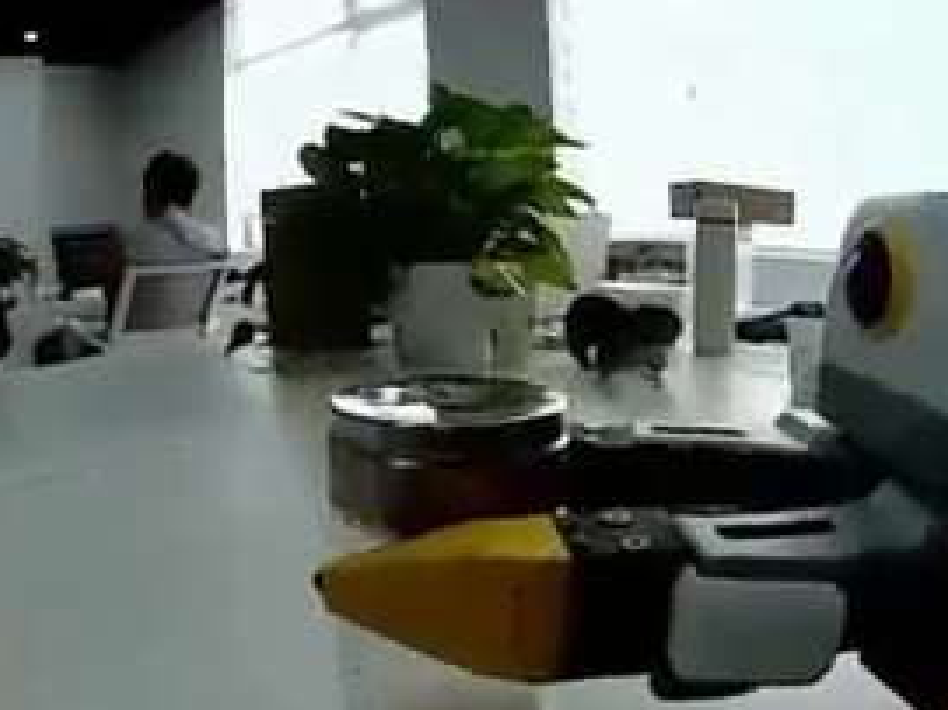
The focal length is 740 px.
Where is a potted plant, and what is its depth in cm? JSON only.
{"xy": [456, 194], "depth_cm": 86.9}
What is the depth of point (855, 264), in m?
0.147
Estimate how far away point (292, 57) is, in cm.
353.5
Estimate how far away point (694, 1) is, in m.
2.044
